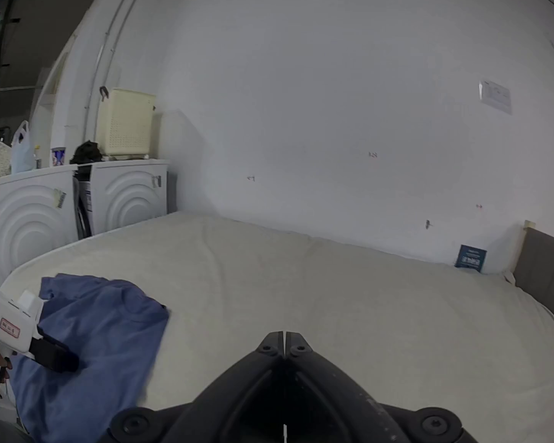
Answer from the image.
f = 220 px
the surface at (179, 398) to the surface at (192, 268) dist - 416 mm.
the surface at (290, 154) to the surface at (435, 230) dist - 844 mm.
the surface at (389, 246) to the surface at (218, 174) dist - 1074 mm.
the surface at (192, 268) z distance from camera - 607 mm.
